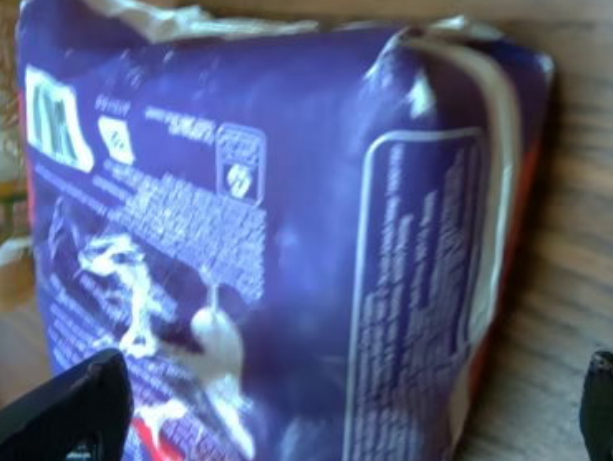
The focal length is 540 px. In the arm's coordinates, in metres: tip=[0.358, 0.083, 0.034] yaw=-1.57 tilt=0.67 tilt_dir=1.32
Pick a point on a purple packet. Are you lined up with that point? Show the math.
Purple packet: at (282, 166)
Spot straight below the gripper: (351, 381)
Error right in the picture ≈ -0.007 m
Error up in the picture ≈ 0.040 m
Picture right, in the arm's axes = (cos(yaw), sin(yaw)) = (cos(-1.57), sin(-1.57)) = (0.001, -1.000)
Picture up, in the arm's axes = (-sin(yaw), cos(yaw)) = (1.000, 0.001)
Move = error right × picture right + error up × picture up = -0.007 × (0.001, -1.000) + 0.040 × (1.000, 0.001) = (0.040, 0.007) m
New position = tip + move = (0.358, 0.083) + (0.040, 0.007) = (0.398, 0.090) m
Length of the move = √(0.040² + 0.007²) = 0.041 m
Lined up (within 0.02 m)? 0.041 ≥ 0.02, so no
